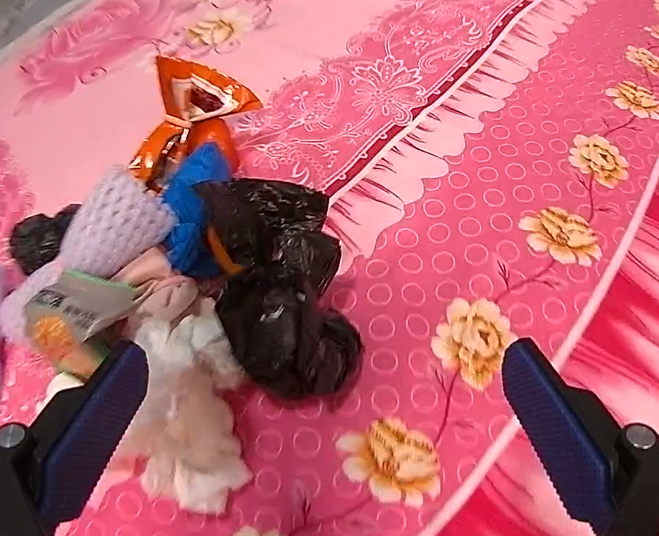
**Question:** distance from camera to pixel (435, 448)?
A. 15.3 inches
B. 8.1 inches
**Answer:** B.

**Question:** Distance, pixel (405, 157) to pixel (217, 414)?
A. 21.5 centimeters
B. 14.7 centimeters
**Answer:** A.

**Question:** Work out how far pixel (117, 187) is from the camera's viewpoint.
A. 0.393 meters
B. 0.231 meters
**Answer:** B.

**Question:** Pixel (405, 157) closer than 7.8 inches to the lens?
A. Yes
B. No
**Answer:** B.

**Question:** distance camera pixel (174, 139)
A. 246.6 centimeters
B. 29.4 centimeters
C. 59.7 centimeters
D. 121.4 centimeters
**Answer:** B.

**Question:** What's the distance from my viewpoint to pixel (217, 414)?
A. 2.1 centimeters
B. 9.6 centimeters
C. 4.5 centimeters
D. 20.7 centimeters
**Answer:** D.

